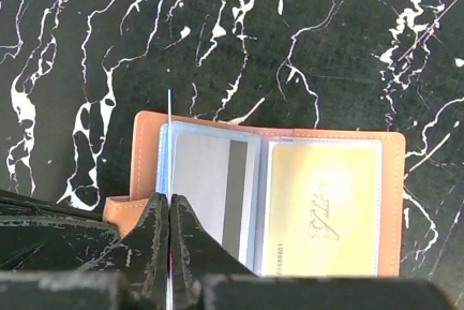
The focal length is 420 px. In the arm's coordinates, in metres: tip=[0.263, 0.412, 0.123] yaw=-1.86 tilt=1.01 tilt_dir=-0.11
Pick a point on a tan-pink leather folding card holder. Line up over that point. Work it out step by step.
Tan-pink leather folding card holder: at (289, 197)
Going straight down, the gripper lands at: (209, 205)
Error right in the image ~ 0.040 m
Error up in the image ~ 0.003 m
Image right, in the arm's axes = (cos(yaw), sin(yaw)) = (cos(-1.86), sin(-1.86)) = (-0.285, -0.958)
Image up, in the arm's axes = (-sin(yaw), cos(yaw)) = (0.958, -0.285)
Move = error right * image right + error up * image up = 0.040 * (-0.285, -0.958) + 0.003 * (0.958, -0.285) = (-0.009, -0.039) m
Target = tip + move = (0.263, 0.412) + (-0.009, -0.039) = (0.254, 0.373) m
Distance to move = sqrt((-0.009)**2 + (-0.039)**2) = 0.040 m
Lined up before moving (within 0.02 m)? 0.040 >= 0.02, so no
